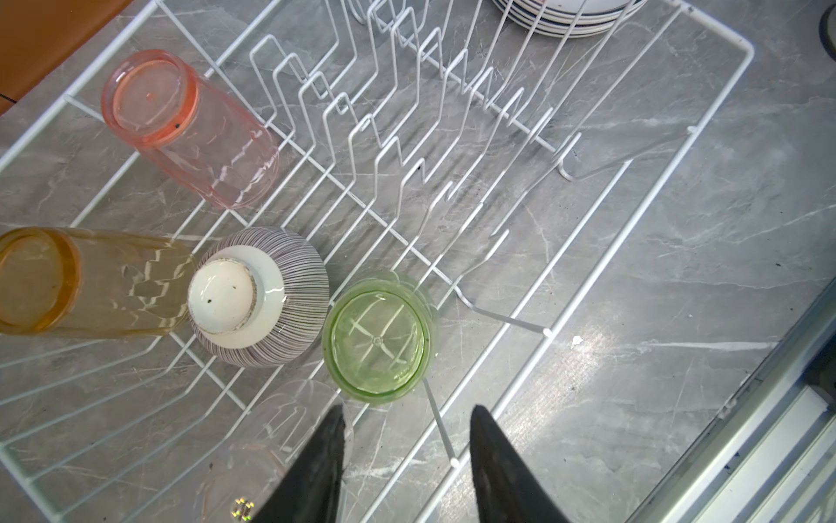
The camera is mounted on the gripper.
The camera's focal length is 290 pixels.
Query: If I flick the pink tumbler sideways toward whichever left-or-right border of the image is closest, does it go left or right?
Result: Left
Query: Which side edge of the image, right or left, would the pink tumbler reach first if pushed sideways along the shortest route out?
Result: Left
